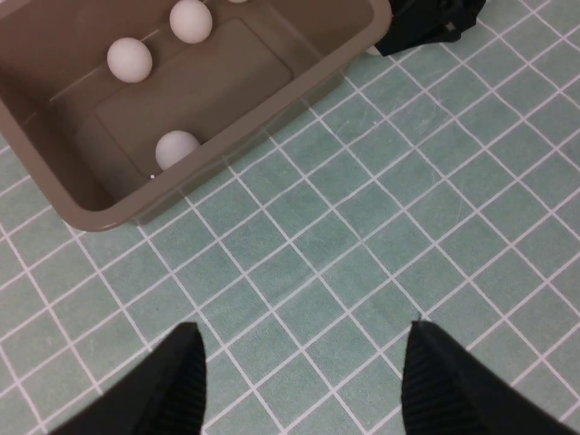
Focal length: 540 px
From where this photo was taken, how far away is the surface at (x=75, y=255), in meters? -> approx. 0.459 meters
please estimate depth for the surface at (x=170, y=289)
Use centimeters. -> approx. 44.6 centimeters
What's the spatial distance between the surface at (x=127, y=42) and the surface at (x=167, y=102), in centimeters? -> approx. 6.1 centimeters
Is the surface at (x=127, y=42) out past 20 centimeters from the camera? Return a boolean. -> true
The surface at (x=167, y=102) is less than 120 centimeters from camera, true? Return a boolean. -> true
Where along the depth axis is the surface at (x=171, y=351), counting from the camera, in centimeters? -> approx. 9.9 centimeters
